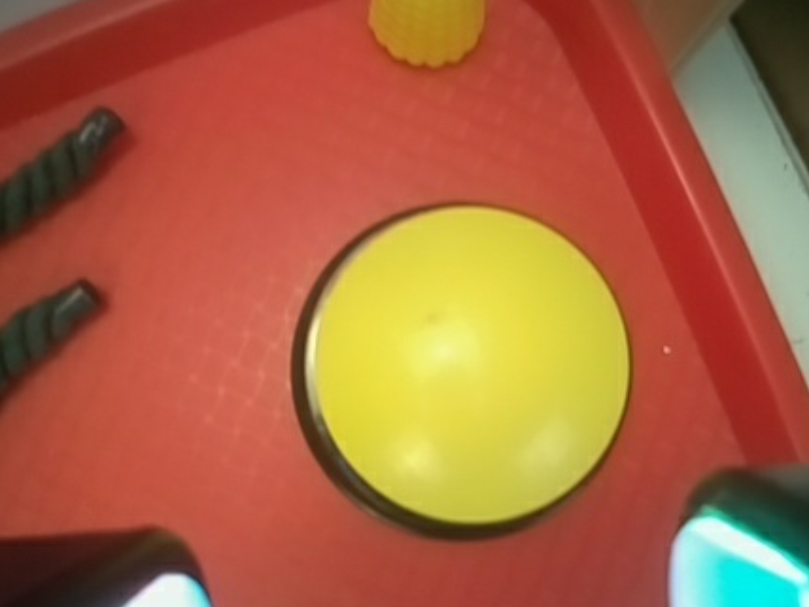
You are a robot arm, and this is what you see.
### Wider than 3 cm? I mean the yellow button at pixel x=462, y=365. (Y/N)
Y.

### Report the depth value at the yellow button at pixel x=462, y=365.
13.2 cm.

